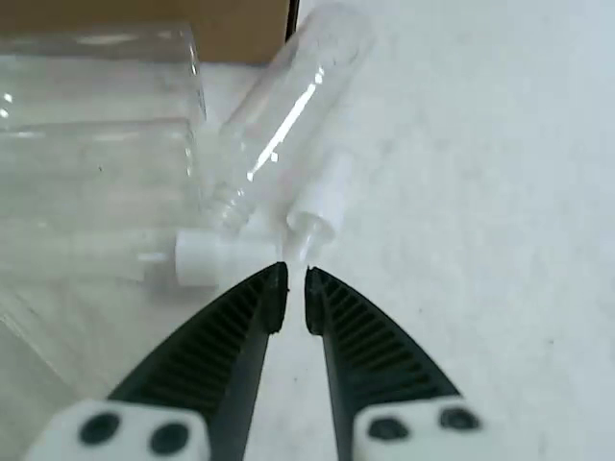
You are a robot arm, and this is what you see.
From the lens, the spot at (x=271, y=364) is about 205 millimeters away.
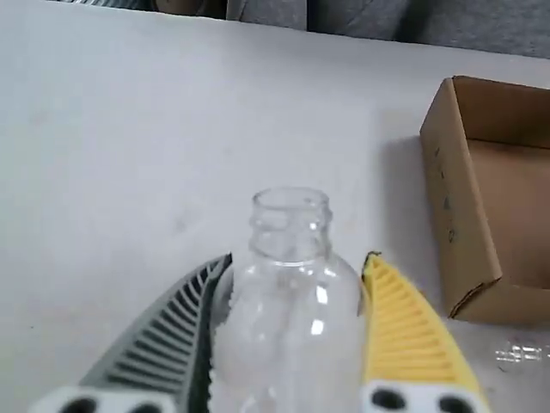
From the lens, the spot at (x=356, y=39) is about 425 millimeters away.
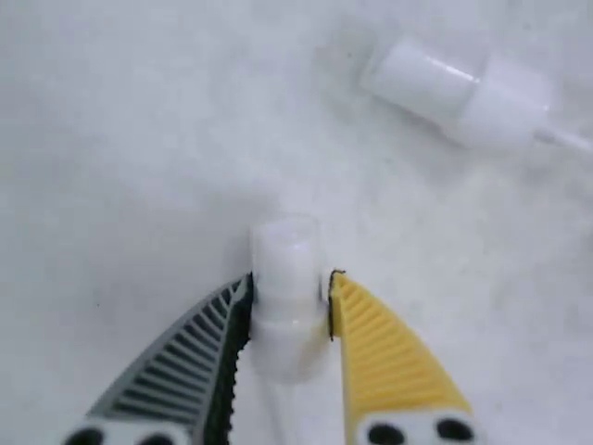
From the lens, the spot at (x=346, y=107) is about 126 millimeters away.
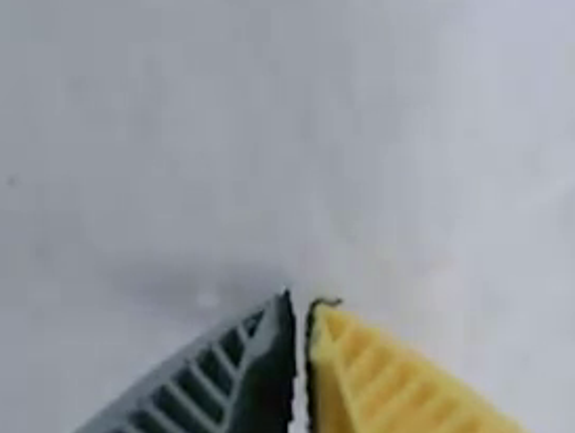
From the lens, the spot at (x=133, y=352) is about 136 millimeters away.
